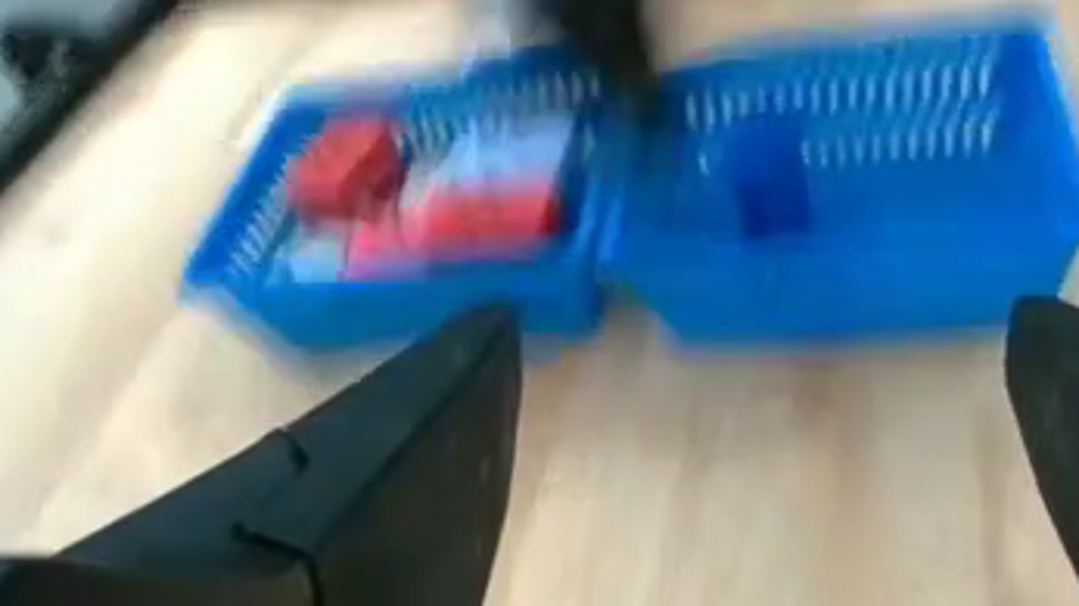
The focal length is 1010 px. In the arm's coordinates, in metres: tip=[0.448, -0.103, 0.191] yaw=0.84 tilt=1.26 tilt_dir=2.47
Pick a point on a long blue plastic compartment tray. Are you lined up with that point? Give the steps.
Long blue plastic compartment tray: pixel (862, 197)
Where the gripper would land if lowered straight down: below the picture
Offset right in the picture ≈ 0.032 m
Offset up in the picture ≈ 0.223 m
Picture right, in the arm's axes = (cos(yaw), sin(yaw)) = (cos(0.84), sin(0.84)) = (0.667, 0.745)
Picture up, in the arm's axes = (-sin(yaw), cos(yaw)) = (-0.745, 0.667)
Move = offset right × picture right + offset up × picture up = 0.032 × (0.667, 0.745) + 0.223 × (-0.745, 0.667) = (-0.145, 0.173) m
New position = tip + move = (0.448, -0.103) + (-0.145, 0.173) = (0.303, 0.070) m
Length of the move = √((-0.145)² + 0.173²) = 0.226 m
Lined up (within 0.02 m)? 0.226 ≥ 0.02, so no
